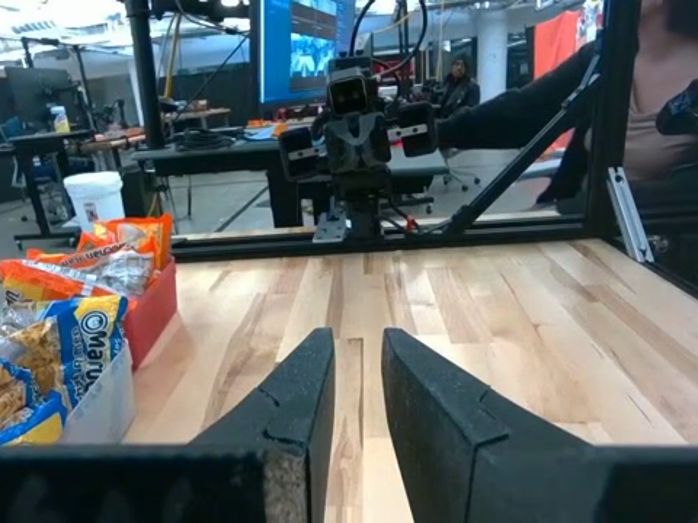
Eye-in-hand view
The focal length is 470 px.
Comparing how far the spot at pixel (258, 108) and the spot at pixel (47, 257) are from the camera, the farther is the spot at pixel (258, 108).
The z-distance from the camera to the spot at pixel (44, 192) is 176.1 in.
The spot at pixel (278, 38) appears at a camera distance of 41.9 in.
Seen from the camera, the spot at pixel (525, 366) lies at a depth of 17.2 in.
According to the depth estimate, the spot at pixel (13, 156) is 154.6 in from the camera.
